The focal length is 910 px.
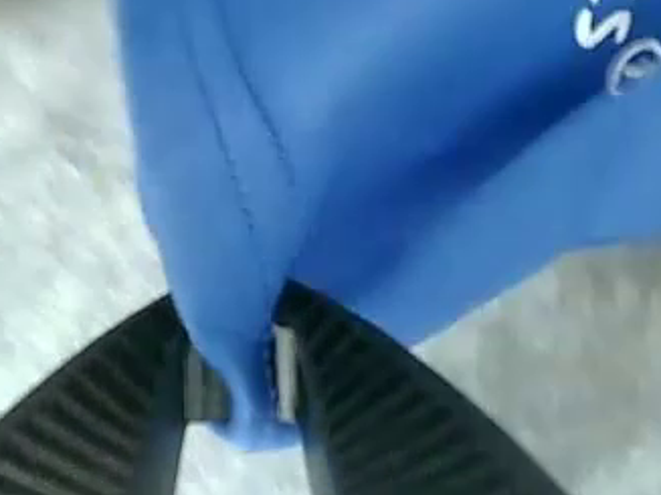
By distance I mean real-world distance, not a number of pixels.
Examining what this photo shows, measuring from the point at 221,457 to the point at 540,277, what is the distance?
0.096 m

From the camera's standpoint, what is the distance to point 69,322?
22.2 cm

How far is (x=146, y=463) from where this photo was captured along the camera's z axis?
100 millimetres

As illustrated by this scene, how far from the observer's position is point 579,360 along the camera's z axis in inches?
9.23

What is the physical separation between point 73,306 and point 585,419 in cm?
13.3

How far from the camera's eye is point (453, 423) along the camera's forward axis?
0.104 metres

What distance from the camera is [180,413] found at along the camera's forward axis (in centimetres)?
11.9

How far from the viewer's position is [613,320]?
229 millimetres

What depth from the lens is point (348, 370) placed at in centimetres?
11.6

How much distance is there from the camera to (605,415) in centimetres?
24.4

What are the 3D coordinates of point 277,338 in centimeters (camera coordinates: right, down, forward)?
(-0.7, 1.3, 12.8)

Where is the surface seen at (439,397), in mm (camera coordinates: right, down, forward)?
(13, 17, 109)

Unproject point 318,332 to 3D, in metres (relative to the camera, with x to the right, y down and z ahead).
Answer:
(-0.002, 0.011, 0.125)

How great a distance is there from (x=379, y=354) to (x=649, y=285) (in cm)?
12.7

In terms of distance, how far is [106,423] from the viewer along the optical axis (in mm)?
102

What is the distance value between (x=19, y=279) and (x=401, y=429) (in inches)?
5.48

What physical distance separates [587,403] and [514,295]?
39mm

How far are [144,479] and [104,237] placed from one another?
0.122 m
